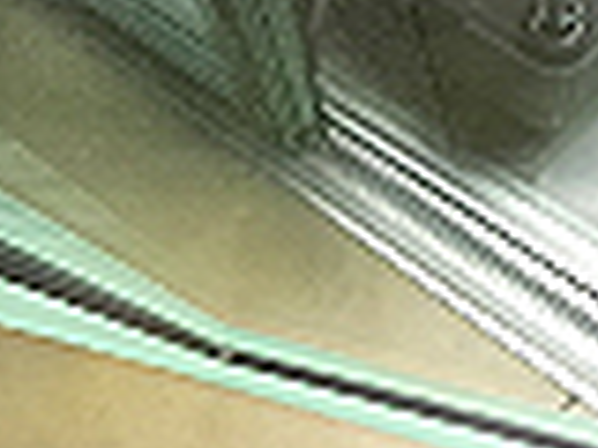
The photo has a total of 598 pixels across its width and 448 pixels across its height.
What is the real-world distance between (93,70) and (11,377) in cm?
59.9

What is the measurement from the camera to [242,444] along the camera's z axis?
1.220m

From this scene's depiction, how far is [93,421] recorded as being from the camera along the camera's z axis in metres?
1.270

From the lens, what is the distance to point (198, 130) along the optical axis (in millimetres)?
1183

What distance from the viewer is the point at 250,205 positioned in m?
1.133

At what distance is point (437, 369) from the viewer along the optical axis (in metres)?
1.050

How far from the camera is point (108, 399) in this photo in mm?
1271

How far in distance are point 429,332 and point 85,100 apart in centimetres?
72.7

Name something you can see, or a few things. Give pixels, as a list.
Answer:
- green-edged glass door [227, 362]
- metal floor track [564, 309]

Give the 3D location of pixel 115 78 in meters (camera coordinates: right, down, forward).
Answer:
(-0.334, -0.268, 1.231)

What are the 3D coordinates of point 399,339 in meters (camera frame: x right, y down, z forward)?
(0.157, 0.179, 1.060)

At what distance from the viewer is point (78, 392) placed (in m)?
1.286

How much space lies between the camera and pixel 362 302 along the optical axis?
1.074 metres

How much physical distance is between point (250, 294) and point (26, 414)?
524 mm
